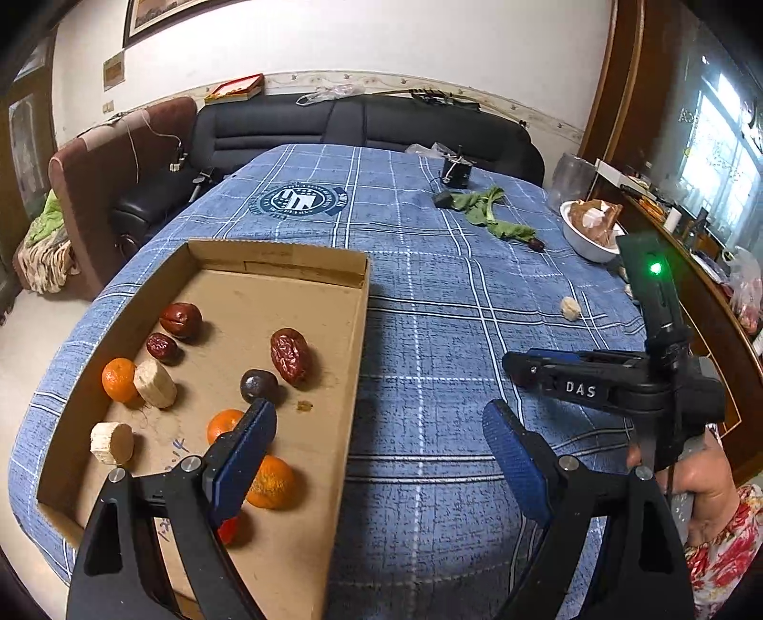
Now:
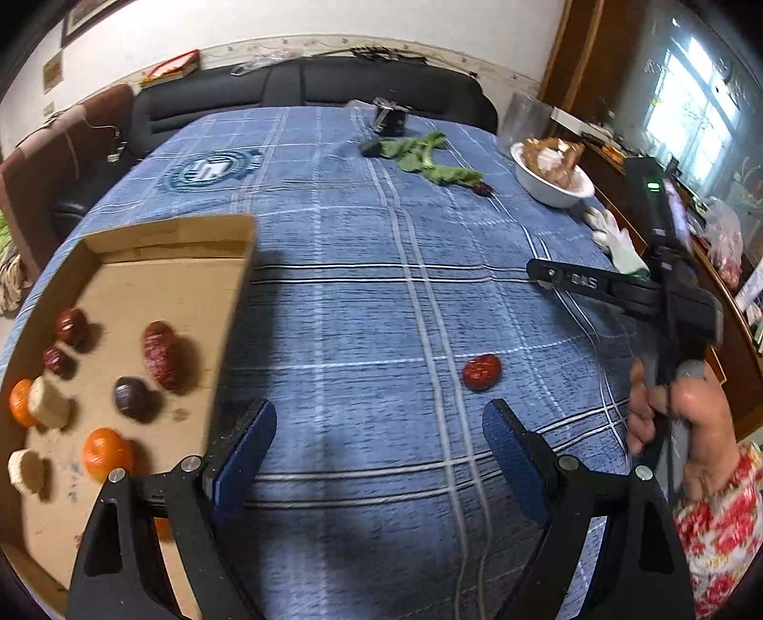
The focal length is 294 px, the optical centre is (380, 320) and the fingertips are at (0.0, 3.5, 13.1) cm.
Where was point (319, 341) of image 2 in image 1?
[417, 360]
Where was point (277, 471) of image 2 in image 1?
[389, 453]
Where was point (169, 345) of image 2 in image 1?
[301, 348]
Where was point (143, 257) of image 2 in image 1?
[248, 270]
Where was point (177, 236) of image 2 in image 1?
[290, 259]
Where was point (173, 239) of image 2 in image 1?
[286, 260]
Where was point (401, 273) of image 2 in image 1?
[476, 313]
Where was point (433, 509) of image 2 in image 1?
[499, 488]
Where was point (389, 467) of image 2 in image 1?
[471, 455]
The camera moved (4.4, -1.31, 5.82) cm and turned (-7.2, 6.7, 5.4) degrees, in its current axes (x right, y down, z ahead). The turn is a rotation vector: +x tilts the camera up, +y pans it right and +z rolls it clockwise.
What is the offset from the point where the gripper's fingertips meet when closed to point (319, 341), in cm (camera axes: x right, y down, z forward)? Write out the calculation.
Match in image 1: (417, 360)
Lens distortion: small
With the camera's turn undone = (417, 360) rotated by (7.2, -6.7, -5.4) degrees = (384, 321)
Shift in x = 384 - 319 = 65 px
Pixels from centre = 384 - 380 = 4 px
Depth = (focal length * move right - pixels from centre * move ahead) / shift = (294 * 4.4 - 4 * 5.82) / 65 = (1293.6 - 23.28) / 65 = 1270.32 / 65 = 19.5 cm
Right of the camera = (x - centre x) * depth / focal length = (319 - 380) * 19.5 / 294 = -4.0 cm
Down from the camera = (y - centre y) * depth / focal length = (341 - 320) * 19.5 / 294 = 1.4 cm
Offset = (right, down, depth) - fingertips = (-4.0, 1.4, 19.5) - (0.0, 3.5, 13.1) = (-4.0, -2.1, 6.4) cm
Between the fingers? no
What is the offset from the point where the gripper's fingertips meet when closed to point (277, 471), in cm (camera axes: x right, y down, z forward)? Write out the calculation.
Match in image 1: (389, 453)
Lens distortion: too large to triangulate
Estimated depth ~ 13.2 cm
Right of the camera ~ -5.3 cm
Down from the camera ~ 7.9 cm
Offset = (right, down, depth) - fingertips = (-5.3, 7.9, 13.2) - (0.0, 3.5, 13.1) = (-5.3, 4.4, 0.1) cm
Between the fingers? no
